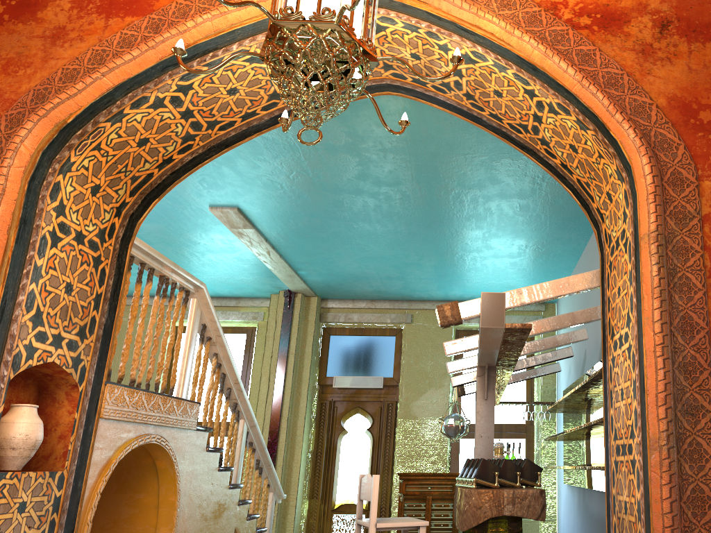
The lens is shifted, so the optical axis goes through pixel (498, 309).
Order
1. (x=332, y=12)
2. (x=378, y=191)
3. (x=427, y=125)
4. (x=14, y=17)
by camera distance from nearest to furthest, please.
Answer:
(x=332, y=12), (x=14, y=17), (x=427, y=125), (x=378, y=191)

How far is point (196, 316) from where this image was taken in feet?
18.8

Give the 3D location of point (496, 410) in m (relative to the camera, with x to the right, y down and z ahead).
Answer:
(0.01, 1.89, 10.97)

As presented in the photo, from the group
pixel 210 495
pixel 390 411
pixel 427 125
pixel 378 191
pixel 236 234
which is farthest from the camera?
pixel 390 411

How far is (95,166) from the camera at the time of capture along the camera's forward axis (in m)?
3.90

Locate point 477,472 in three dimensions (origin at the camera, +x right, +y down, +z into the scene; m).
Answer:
(-0.13, 1.22, 4.40)

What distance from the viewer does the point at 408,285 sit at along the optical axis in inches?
407

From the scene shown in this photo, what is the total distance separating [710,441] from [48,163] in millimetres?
4194

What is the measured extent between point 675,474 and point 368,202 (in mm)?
5194

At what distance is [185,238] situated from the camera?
8.23m

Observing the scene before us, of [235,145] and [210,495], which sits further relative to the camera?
[210,495]

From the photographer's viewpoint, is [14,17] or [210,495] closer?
[14,17]

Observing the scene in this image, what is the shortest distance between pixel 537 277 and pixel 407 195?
3520 millimetres

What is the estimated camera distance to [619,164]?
148 inches

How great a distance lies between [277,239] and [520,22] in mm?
5595

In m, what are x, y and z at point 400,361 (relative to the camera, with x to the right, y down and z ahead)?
(-1.82, 0.98, 11.12)

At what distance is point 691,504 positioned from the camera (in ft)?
10.00

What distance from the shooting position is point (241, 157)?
605 centimetres

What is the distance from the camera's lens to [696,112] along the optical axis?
3.67 m

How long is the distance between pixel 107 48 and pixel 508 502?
393 cm

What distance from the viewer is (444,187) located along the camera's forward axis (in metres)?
6.68

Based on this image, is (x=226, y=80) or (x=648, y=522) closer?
(x=648, y=522)

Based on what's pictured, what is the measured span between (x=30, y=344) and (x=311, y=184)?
3.58 meters
